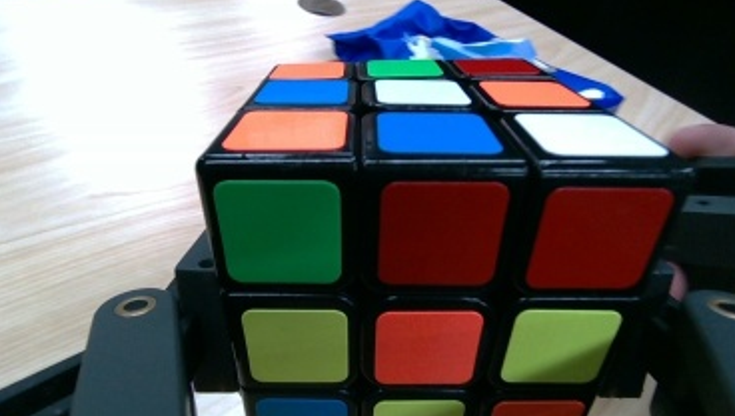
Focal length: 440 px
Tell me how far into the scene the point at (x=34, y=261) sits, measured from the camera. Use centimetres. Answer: Looks like 19.2 cm.
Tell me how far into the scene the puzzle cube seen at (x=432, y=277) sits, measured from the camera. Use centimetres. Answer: Looks like 6.3 cm.
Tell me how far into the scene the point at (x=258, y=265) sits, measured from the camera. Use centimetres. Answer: Looks like 6.3 cm.
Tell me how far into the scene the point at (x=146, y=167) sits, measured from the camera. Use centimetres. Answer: Looks like 24.5 cm.
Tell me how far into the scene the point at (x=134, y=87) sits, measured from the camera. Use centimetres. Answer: Looks like 29.3 cm.
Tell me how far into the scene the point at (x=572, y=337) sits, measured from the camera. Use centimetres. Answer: Looks like 6.7 cm.
